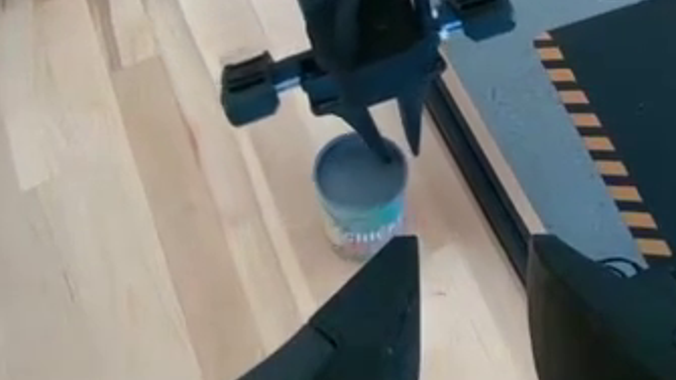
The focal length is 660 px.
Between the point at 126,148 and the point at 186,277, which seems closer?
the point at 186,277

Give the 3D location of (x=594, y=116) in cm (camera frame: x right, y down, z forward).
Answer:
(57.8, -16.5, 140.1)

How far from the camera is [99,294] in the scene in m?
0.53

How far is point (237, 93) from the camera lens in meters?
0.39

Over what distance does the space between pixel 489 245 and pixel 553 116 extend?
1031mm

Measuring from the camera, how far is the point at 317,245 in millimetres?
518

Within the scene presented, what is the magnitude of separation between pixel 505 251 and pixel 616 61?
3.725ft

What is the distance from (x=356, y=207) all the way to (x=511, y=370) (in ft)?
0.54

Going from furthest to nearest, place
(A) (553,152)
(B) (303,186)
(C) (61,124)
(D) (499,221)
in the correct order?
(A) (553,152) > (C) (61,124) > (B) (303,186) > (D) (499,221)

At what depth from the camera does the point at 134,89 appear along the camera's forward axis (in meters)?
0.59

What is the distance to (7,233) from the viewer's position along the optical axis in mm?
556

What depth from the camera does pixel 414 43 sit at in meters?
0.34

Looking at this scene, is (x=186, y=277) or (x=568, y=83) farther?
(x=568, y=83)

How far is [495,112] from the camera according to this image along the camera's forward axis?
4.762 ft

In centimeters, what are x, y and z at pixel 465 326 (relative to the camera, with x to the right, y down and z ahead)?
(9.5, 10.0, 47.9)

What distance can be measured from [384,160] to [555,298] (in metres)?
0.36

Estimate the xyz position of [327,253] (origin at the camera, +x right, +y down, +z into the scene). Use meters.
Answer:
(-0.006, 0.049, 0.515)

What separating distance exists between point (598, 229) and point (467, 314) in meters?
0.96

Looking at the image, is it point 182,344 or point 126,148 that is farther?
point 126,148

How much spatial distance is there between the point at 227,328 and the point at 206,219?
9.0 centimetres

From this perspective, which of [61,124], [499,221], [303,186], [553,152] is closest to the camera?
[499,221]

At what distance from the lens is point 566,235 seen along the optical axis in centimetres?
132.4

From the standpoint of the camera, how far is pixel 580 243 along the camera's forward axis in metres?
1.32
